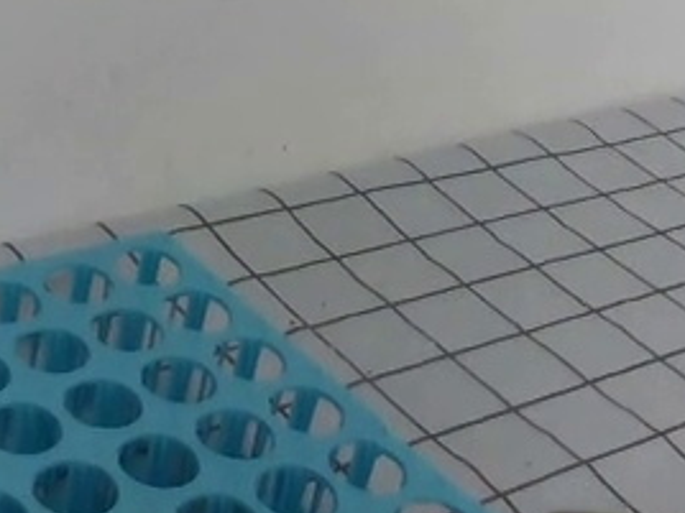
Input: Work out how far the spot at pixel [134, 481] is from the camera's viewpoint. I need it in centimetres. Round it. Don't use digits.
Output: Forty-seven centimetres.
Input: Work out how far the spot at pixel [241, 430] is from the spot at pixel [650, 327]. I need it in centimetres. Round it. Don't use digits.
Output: Twenty-seven centimetres.
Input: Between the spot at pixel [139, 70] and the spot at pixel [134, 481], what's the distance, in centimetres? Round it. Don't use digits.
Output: Twenty-five centimetres.
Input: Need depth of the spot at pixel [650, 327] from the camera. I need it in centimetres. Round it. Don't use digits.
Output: Seventy-three centimetres.
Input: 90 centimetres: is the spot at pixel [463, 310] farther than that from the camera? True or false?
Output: False.
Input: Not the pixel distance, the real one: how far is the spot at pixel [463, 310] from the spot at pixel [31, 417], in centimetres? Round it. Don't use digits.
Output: Twenty-six centimetres.
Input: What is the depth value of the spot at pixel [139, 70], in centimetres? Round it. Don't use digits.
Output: Sixty-seven centimetres.
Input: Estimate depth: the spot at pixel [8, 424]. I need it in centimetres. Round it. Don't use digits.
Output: Fifty centimetres.
